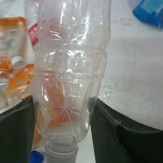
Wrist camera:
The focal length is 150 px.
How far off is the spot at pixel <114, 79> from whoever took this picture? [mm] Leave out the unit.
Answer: 286
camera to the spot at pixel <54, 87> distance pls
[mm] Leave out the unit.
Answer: 120
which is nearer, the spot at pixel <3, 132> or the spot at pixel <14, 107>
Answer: spot at pixel <3, 132>
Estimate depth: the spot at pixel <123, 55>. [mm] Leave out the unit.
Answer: 289
